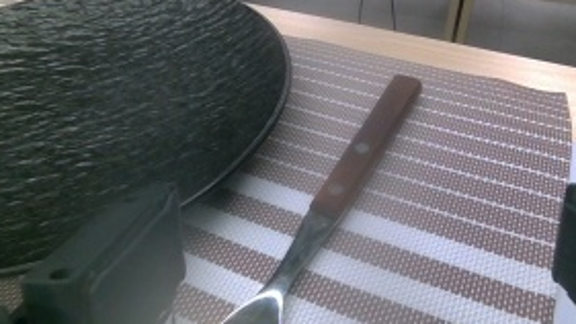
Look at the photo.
With the wooden handle as the reference, the black plate at (105, 89) lies to the left in the picture.
The vertical direction in the picture that takes the wooden handle to the black plate at (105, 89) is up.
